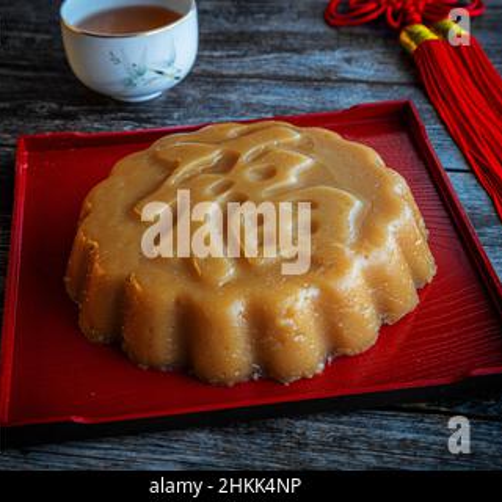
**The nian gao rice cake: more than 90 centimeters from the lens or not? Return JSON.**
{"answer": false}

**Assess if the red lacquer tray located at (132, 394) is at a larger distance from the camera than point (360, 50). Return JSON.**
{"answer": false}

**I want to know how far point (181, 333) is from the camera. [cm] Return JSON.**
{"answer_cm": 52.6}

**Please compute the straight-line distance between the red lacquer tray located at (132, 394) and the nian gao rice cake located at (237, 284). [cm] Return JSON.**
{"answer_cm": 6.3}

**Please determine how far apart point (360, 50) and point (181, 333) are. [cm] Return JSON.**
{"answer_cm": 29.0}

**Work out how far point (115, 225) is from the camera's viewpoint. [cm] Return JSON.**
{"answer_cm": 55.0}

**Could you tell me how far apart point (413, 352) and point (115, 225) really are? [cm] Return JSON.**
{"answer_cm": 13.8}

